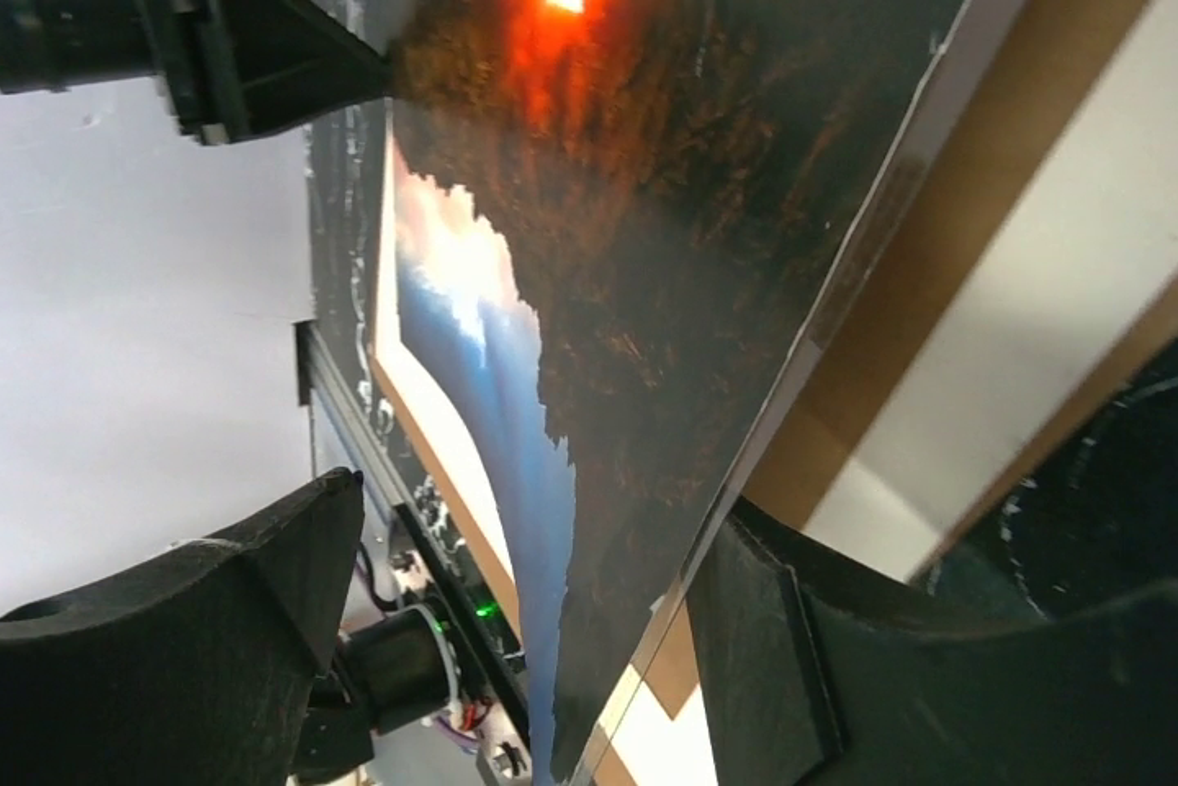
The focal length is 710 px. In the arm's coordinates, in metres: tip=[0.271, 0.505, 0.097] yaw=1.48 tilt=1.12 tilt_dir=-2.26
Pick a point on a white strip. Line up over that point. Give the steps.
White strip: pixel (1134, 189)
Where the gripper would land: (735, 426)
Gap right in the image ~ 0.070 m
Gap up in the image ~ 0.062 m
Image right, in the arm's axes = (cos(yaw), sin(yaw)) = (cos(1.48), sin(1.48)) = (0.091, 0.996)
Image up, in the arm's axes = (-sin(yaw), cos(yaw)) = (-0.996, 0.091)
Move = gap right * image right + gap up * image up = 0.070 * (0.091, 0.996) + 0.062 * (-0.996, 0.091) = (-0.055, 0.075) m
Target = tip + move = (0.271, 0.505) + (-0.055, 0.075) = (0.216, 0.580) m
Distance to move = sqrt((-0.055)**2 + 0.075**2) = 0.093 m
Already lined up (within 0.02 m)? 0.093 >= 0.02, so no
